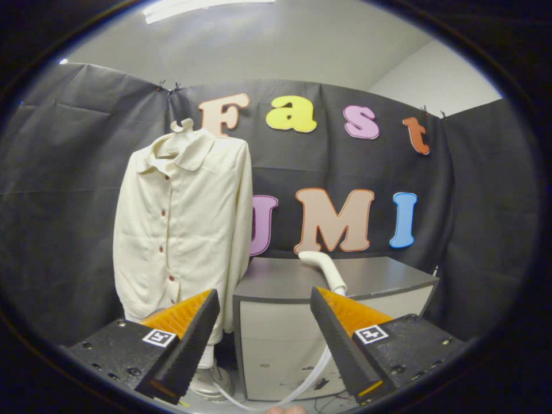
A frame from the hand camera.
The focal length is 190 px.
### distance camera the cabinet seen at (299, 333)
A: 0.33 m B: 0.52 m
A: 0.33 m

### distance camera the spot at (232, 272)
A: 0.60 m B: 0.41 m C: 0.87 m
B: 0.41 m

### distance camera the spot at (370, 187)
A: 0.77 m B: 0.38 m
A: 0.77 m

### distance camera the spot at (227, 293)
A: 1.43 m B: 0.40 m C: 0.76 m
B: 0.40 m

